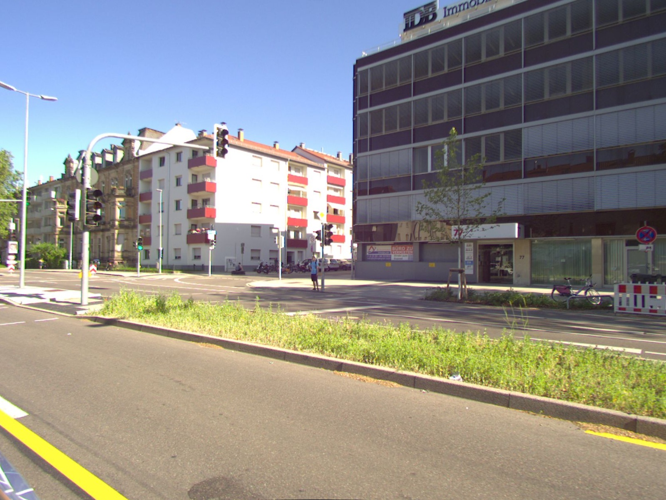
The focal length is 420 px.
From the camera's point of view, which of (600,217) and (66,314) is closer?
(66,314)

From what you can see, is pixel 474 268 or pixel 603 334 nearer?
pixel 603 334

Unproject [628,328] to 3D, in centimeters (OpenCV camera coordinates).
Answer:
(719, 186, 1037)

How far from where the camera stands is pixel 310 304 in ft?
49.2

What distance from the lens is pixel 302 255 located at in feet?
183

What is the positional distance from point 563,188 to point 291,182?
35571 mm

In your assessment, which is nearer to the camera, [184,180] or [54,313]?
[54,313]

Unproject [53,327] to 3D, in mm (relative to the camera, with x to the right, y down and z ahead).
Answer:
(-6162, 1662, 8951)

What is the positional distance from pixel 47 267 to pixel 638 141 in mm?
71220

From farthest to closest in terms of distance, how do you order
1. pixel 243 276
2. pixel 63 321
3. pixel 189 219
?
pixel 189 219 → pixel 243 276 → pixel 63 321

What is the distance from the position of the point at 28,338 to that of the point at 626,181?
26011 millimetres

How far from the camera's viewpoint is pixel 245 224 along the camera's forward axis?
48.2 meters

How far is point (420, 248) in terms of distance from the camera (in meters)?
29.8

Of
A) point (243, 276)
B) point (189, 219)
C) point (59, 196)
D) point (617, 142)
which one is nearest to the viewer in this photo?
point (617, 142)

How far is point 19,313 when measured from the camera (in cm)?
1139

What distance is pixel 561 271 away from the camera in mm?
24792

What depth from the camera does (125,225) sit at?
172ft

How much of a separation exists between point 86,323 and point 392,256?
2410 cm

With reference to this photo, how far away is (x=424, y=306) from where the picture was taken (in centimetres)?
1569

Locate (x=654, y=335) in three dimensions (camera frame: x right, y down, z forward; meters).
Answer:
(6.85, 1.77, 9.11)

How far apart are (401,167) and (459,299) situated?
47.7ft

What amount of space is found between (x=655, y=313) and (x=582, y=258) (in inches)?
483

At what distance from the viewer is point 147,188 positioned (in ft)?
175
